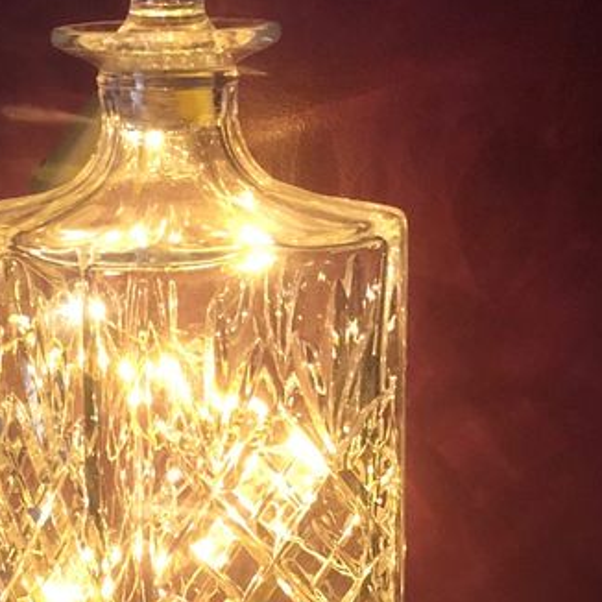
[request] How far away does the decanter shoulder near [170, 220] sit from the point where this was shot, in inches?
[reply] 26.6 in
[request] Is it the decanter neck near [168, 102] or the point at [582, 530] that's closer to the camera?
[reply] The decanter neck near [168, 102]
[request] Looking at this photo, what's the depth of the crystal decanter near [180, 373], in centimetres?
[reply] 67.2 cm
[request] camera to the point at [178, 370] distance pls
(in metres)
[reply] 0.671 m
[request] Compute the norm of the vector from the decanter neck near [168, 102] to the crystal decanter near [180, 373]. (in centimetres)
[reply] 6.5 cm
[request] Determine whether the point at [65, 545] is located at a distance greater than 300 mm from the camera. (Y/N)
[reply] Y
